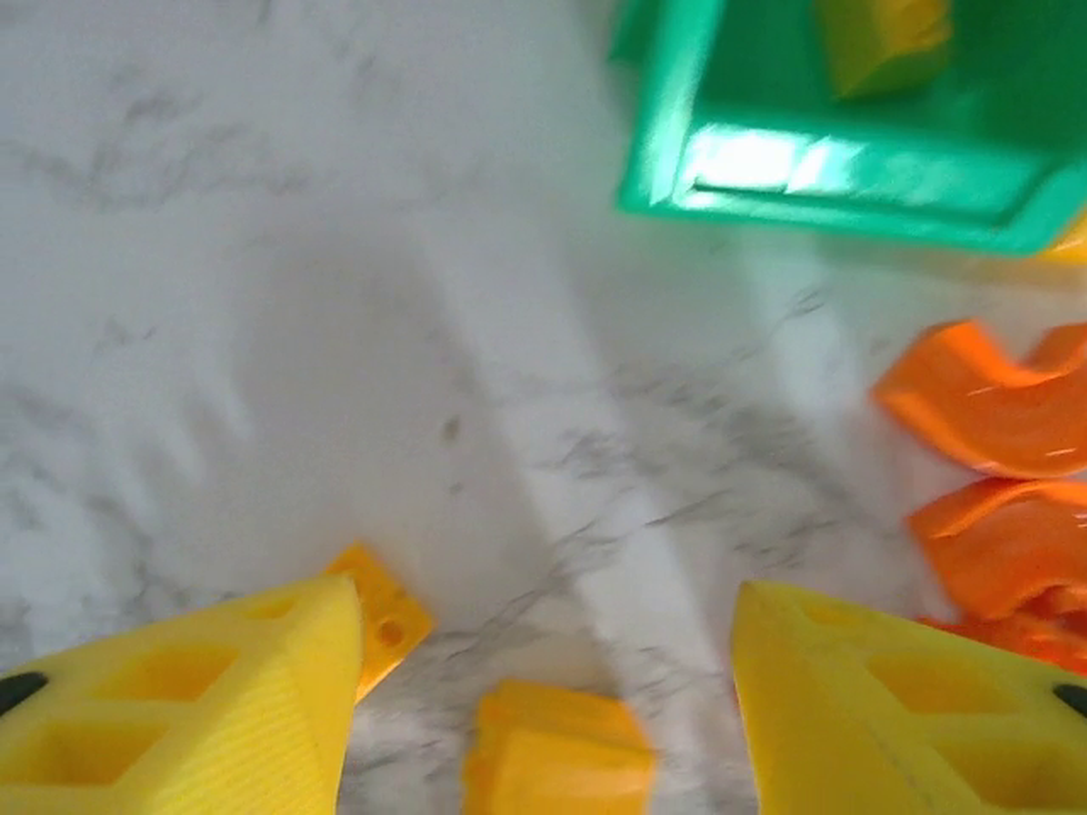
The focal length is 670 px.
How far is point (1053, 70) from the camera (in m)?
0.17
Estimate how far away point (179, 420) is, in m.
0.18
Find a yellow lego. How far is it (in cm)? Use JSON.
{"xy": [556, 751], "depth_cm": 15.9}
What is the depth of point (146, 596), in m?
0.18
